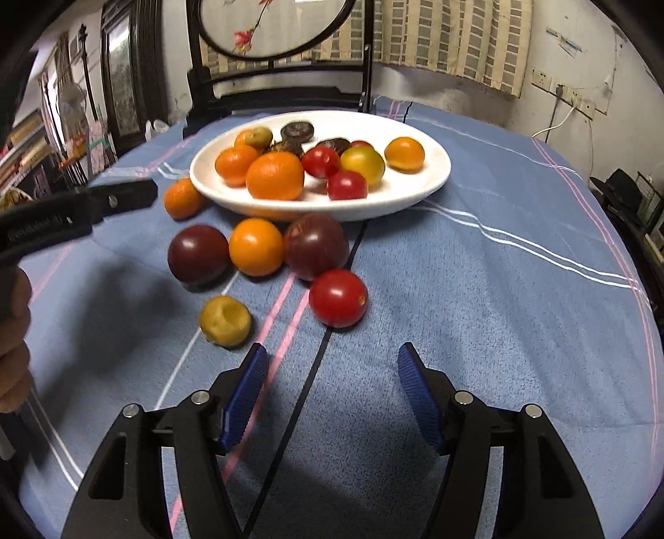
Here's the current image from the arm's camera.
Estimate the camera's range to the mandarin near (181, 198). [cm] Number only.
18.8
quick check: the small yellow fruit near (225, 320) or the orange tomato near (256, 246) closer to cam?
small yellow fruit
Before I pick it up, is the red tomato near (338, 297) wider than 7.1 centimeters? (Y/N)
N.
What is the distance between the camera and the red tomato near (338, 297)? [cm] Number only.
12.3
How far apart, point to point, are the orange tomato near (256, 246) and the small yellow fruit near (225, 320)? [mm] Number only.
48
